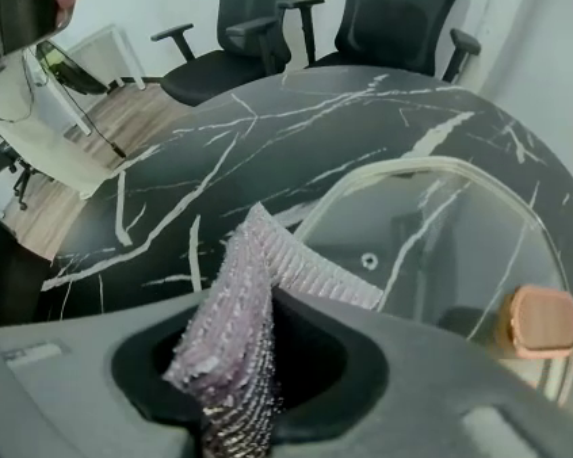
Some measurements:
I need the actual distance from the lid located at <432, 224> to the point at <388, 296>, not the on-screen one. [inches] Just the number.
3.0
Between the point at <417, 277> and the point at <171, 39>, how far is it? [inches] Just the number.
79.6
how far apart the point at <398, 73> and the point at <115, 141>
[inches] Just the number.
72.8
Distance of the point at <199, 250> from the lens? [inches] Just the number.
6.1
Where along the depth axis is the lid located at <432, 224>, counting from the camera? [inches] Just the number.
6.4
